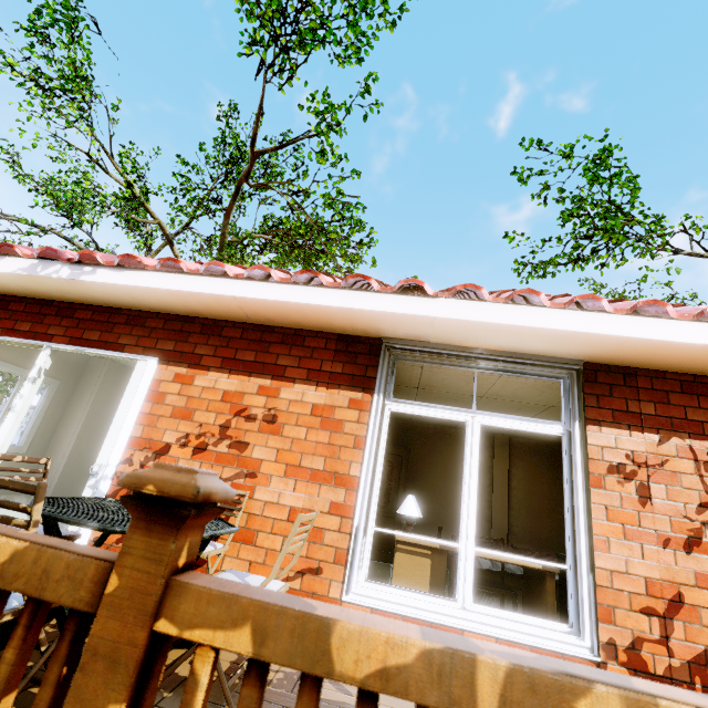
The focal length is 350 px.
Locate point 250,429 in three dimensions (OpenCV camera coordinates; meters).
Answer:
(-1.06, 0.78, 3.64)

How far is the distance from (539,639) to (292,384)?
3021 millimetres

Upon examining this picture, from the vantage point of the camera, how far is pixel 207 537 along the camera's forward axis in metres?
2.01

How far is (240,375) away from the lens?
3.88 meters

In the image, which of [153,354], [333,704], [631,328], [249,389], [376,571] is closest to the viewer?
[333,704]

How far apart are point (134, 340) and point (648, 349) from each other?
209 inches

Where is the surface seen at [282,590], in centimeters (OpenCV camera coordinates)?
(-44, 145, 217)

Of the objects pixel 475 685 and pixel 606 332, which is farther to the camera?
pixel 606 332

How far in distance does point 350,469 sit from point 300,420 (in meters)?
0.70

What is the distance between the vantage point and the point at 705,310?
291 centimetres

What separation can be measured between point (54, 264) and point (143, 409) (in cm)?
190

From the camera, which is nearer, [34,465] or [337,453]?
[337,453]

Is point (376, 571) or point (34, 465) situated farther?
point (34, 465)

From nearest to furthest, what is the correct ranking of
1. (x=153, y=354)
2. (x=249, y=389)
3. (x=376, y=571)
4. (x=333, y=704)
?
(x=333, y=704), (x=249, y=389), (x=153, y=354), (x=376, y=571)

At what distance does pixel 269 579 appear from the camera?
195 centimetres

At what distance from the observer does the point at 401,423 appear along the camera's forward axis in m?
8.22

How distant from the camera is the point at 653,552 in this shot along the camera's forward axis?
2908mm

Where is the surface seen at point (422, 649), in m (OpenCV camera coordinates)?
(0.09, 0.41, 0.49)

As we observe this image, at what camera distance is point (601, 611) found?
2801 mm

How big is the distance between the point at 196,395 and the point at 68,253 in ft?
7.21

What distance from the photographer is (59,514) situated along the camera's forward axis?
1.79m

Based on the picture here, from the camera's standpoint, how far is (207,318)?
4.21 meters

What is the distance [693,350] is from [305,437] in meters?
3.51
